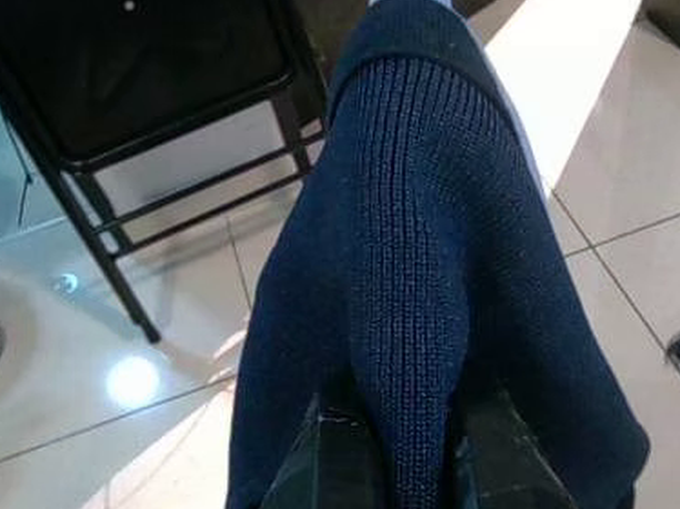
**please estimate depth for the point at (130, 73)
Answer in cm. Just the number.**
93.8

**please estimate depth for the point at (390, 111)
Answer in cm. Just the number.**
8.5

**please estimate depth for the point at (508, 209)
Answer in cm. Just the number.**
9.1

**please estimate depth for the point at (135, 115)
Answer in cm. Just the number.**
96.3

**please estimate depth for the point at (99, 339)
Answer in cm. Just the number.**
111.9

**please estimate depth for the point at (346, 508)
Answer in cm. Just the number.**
6.7

